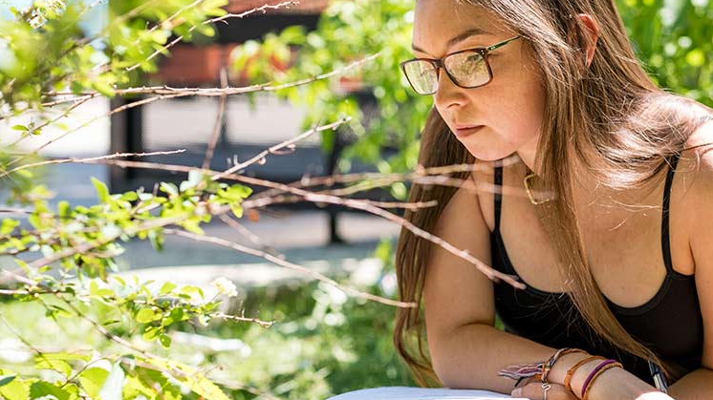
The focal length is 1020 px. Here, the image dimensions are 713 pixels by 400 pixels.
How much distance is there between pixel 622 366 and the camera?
1.61 meters

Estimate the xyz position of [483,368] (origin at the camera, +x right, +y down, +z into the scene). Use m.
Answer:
(0.21, 0.28, 1.71)

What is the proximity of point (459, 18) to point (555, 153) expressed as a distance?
0.27 metres

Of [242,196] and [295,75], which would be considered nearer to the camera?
[242,196]

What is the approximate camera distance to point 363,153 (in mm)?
4371

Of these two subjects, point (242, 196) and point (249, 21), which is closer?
point (242, 196)

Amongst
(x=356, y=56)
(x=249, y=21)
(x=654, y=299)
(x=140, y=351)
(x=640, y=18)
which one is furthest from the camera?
(x=249, y=21)

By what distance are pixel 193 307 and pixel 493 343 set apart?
539 mm

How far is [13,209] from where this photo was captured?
1.37 metres

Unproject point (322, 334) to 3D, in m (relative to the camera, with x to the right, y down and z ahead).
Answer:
(-0.15, 0.60, 4.55)

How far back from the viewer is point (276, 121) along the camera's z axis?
6.16 meters

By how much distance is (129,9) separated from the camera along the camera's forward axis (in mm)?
953

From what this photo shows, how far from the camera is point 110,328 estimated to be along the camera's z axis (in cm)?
374

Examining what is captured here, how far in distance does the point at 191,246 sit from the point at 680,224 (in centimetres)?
523

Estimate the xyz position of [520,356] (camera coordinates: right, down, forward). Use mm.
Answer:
(268, 257, 1668)

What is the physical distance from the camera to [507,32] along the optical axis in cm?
159

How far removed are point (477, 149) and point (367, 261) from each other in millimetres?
4013

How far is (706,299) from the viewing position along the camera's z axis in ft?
5.25

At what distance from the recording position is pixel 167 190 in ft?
4.92

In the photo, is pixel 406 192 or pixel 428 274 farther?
pixel 406 192

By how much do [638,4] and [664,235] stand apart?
149 centimetres

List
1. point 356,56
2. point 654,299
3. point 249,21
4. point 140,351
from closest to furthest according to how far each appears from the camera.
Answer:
point 140,351 < point 654,299 < point 356,56 < point 249,21

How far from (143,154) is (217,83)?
4.68 m
